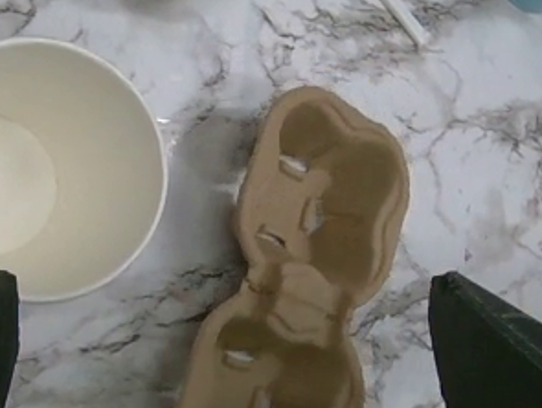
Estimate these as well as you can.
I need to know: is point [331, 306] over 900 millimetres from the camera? No
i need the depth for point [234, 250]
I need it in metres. 0.384 metres
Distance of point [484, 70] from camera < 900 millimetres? Yes
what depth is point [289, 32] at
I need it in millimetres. 411 millimetres
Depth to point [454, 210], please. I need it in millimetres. 484 millimetres
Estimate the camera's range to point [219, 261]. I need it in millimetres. 379 millimetres
